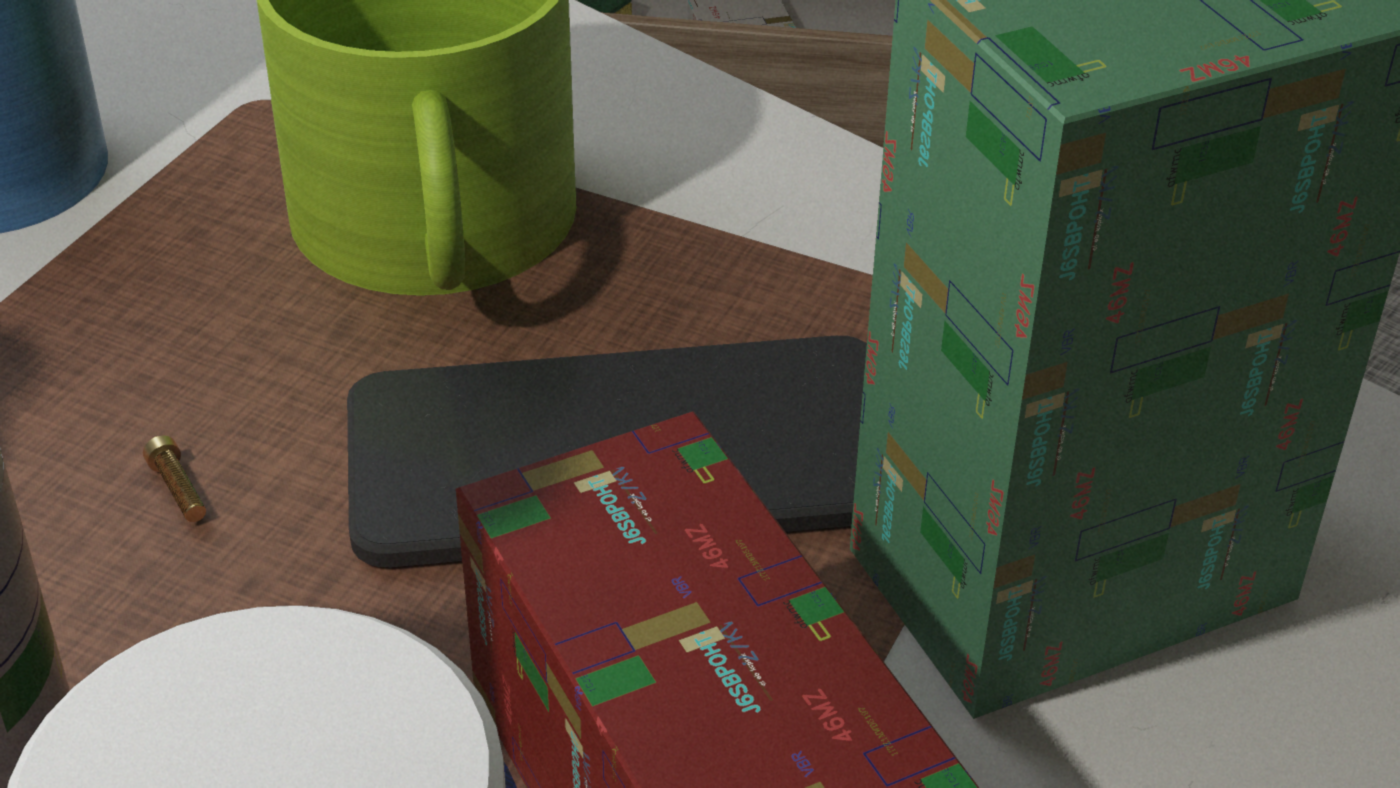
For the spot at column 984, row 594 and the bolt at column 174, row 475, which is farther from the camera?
Comparing the bolt at column 174, row 475 and the spot at column 984, row 594, the more distant object is the bolt at column 174, row 475.

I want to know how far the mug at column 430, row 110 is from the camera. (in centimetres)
The mug at column 430, row 110 appears at a camera distance of 55.7 cm.

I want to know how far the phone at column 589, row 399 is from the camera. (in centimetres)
The image puts the phone at column 589, row 399 at a depth of 56.6 cm.

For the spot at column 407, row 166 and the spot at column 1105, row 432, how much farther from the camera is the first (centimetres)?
The front-to-back separation from the spot at column 1105, row 432 back to the spot at column 407, row 166 is 14.0 cm.

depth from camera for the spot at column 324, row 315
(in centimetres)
From the viewpoint of this photo, the spot at column 324, row 315 is 60.6 cm away.

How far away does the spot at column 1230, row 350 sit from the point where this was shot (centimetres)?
The camera is separated from the spot at column 1230, row 350 by 44.5 cm.

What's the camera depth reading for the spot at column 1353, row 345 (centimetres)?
The distance from the camera to the spot at column 1353, row 345 comes out to 46.3 cm.

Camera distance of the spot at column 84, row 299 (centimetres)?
From where the picture was taken, the spot at column 84, row 299 is about 61.1 cm away.

